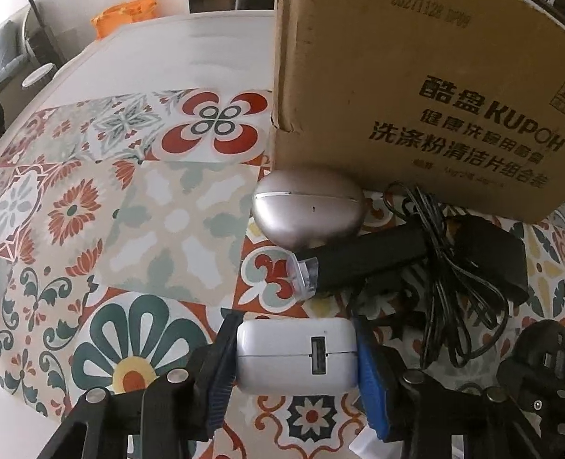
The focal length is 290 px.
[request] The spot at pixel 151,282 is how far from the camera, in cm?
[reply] 14.9
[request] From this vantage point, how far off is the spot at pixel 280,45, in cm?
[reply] 10.4
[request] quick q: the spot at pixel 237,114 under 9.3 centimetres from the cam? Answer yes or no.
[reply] No.
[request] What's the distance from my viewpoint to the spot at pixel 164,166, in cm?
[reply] 19.5
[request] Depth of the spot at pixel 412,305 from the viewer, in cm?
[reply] 14.2
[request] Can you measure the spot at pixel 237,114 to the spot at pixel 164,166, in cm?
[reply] 7.6
